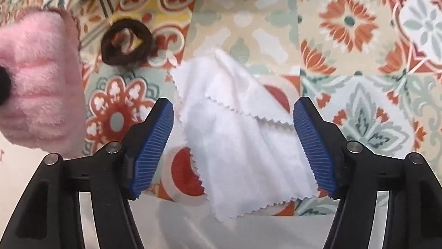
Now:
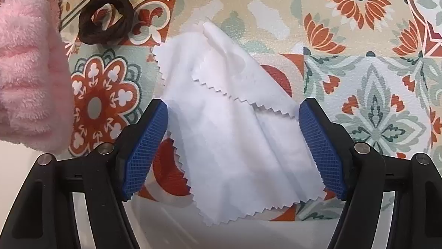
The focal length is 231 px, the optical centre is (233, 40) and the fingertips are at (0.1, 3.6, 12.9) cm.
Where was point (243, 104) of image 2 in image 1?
[248, 117]
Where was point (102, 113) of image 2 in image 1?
[124, 126]
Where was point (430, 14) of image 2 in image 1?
[416, 35]
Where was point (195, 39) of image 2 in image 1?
[207, 62]
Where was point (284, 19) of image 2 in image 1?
[283, 45]
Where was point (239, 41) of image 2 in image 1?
[245, 64]
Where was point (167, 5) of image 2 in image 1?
[182, 32]
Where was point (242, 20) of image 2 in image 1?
[247, 47]
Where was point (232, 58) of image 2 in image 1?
[239, 79]
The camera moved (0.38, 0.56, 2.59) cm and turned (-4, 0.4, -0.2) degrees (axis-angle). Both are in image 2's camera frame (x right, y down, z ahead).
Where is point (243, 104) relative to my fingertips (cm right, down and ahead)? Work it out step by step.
Match in image 1: (248, 117)
Lens distortion: small
Corrected for the turn = (248, 117) rotated by (4, -0.4, 0.2) degrees = (246, 99)
Disparity in y = 99 − 104 = -5 px, too small to triangulate
Depth by eye ≈ 12.3 cm
Right of the camera = (x − centre x) × depth / focal length = (243 − 233) × 12.3 / 231 = 0.5 cm
Down from the camera = (y − centre y) × depth / focal length = (104 − 40) × 12.3 / 231 = 3.4 cm
From the fingertips = (right, down, depth) − fingertips = (0.5, 3.4, 12.3) − (0.1, 3.6, 12.9) = (0.4, -0.2, -0.6) cm
If I closed now, would that point be between the fingertips? yes
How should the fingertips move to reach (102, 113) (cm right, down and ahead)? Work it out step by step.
Match in image 1: (124, 126)
Lens distortion: too large to triangulate
Depth by eye ≈ 13.5 cm
Right of the camera ≈ -9.0 cm
Down from the camera ≈ 5.0 cm
From the fingertips = (right, down, depth) − fingertips = (-9.0, 5.0, 13.5) − (0.1, 3.6, 12.9) = (-9.1, 1.4, 0.6) cm
If I closed now, would that point be between the fingertips? no
